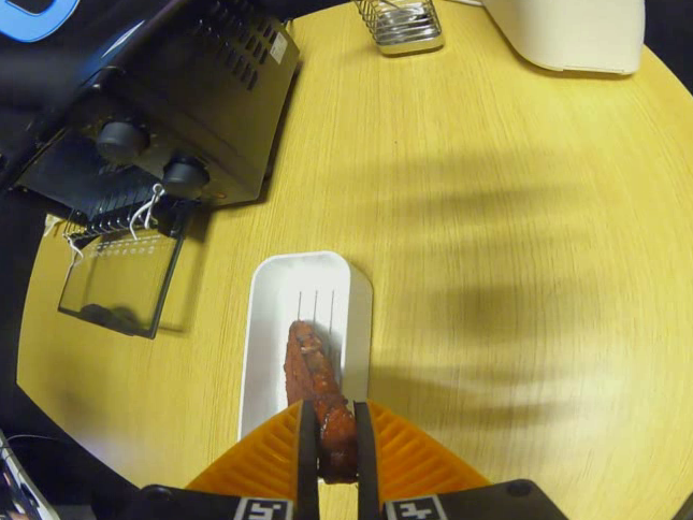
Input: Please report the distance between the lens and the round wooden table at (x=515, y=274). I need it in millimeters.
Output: around 207 mm
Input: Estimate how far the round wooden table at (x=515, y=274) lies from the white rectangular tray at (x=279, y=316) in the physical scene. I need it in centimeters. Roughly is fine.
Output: around 16 cm
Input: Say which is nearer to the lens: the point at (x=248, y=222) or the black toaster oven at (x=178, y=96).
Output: the black toaster oven at (x=178, y=96)
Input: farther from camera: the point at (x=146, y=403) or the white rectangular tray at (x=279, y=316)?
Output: the point at (x=146, y=403)
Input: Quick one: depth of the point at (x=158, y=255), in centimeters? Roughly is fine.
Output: around 35 cm
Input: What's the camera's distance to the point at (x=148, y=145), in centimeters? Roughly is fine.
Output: around 21 cm
